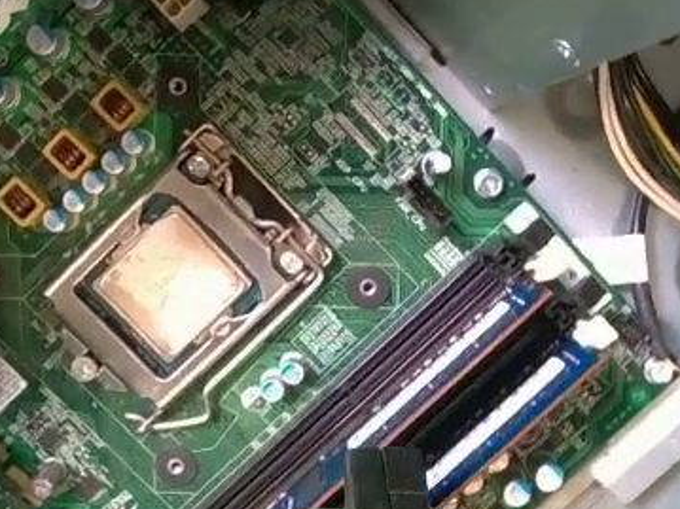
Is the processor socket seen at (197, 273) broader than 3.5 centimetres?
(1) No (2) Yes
2
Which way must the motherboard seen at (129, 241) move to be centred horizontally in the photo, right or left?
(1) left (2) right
2
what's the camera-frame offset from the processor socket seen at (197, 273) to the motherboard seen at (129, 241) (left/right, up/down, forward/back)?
left by 1.8 centimetres, then up by 0.9 centimetres, then back by 0.1 centimetres
